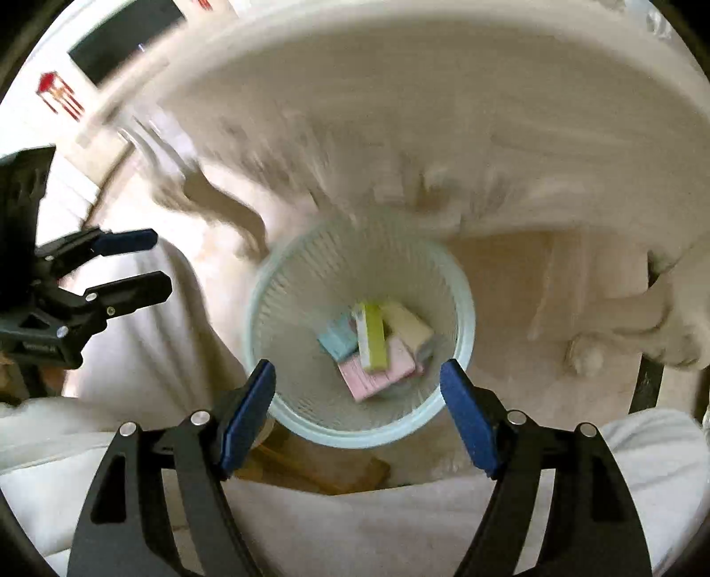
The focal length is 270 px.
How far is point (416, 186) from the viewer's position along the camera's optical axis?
0.554ft

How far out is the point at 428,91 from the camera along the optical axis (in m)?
0.09

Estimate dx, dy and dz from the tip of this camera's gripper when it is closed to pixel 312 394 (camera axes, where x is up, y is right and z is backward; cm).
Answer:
(-9.2, -6.0, -19.3)

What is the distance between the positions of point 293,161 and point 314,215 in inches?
3.53

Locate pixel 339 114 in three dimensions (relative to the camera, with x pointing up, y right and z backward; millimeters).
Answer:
(90, -10, -116)

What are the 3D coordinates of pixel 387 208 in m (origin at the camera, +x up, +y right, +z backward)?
(0.067, 0.022, -0.209)

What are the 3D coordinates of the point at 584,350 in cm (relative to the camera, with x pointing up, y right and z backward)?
(-10.1, 39.1, -34.5)

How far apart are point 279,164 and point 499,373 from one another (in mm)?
444

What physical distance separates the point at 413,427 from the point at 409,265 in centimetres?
19.0

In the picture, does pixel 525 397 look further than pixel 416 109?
Yes

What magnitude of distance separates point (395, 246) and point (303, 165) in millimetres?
165

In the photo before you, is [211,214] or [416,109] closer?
[416,109]

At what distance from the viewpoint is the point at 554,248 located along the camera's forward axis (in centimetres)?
43.4

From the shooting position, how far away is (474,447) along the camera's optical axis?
2.80 inches

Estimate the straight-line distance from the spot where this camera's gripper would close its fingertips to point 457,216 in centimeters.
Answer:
12.8

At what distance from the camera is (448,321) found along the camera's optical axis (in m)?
0.27

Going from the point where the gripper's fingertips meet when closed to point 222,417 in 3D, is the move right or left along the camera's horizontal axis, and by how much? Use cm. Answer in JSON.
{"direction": "left", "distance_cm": 4.3}

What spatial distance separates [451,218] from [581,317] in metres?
0.41

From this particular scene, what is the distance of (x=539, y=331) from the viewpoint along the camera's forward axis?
0.41 metres

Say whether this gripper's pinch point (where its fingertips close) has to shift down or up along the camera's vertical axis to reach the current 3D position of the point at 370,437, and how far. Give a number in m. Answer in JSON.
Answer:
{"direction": "down", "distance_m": 0.099}

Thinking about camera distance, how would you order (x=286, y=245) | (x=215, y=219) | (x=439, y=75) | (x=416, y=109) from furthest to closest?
(x=215, y=219), (x=286, y=245), (x=416, y=109), (x=439, y=75)

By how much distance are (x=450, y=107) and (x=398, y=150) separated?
5.0 centimetres

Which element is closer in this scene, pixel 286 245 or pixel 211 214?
pixel 286 245

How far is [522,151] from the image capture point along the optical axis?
0.343ft

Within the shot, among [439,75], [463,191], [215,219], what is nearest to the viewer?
[439,75]

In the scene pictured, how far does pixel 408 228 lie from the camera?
0.23 metres

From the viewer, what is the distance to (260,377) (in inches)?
3.65
